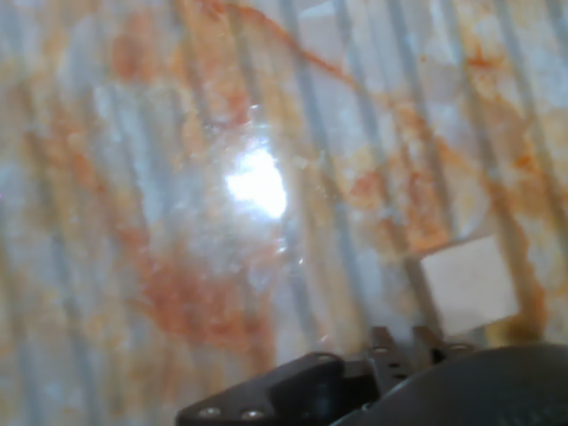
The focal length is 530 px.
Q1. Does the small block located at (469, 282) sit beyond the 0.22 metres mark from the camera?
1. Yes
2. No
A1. 1

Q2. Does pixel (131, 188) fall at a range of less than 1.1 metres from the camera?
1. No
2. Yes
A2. 2

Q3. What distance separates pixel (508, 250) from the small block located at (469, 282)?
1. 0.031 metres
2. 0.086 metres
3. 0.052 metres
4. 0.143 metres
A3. 2

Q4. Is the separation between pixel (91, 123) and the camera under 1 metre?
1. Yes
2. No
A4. 1

